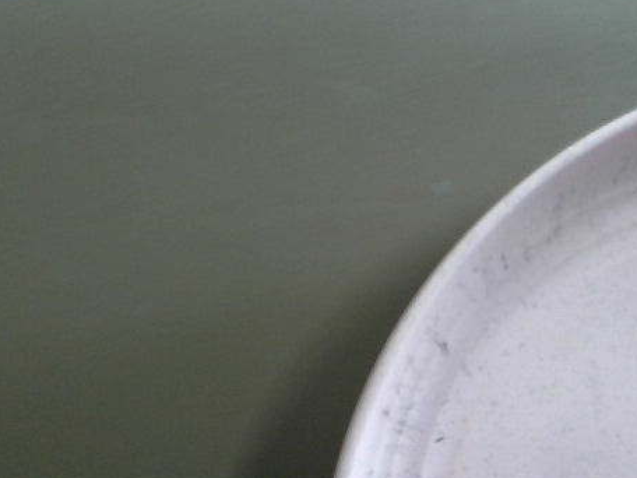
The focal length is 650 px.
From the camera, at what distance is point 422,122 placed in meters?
0.163

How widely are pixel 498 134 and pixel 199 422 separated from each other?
0.341 ft

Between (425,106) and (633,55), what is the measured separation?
5.8 centimetres

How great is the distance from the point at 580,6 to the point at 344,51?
6.3cm

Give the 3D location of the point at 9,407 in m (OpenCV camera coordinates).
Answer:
(-0.073, 0.040, 0.151)

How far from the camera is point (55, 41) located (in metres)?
0.145

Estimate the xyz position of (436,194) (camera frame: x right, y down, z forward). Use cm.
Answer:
(3.0, -1.1, 16.5)

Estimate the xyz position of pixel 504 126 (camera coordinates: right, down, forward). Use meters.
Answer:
(0.047, -0.029, 0.167)

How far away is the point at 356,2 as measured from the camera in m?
0.157

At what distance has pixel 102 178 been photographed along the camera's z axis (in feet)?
0.492

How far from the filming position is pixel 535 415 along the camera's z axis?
6.21 inches

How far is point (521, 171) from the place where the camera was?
169 mm

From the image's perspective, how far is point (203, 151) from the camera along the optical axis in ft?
0.504

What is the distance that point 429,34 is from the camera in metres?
0.161

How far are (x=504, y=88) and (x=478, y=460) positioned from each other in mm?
91

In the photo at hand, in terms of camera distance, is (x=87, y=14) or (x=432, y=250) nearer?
(x=87, y=14)

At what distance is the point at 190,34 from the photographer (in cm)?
15.0

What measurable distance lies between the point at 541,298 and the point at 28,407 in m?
0.125

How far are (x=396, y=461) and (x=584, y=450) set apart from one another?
4.8cm
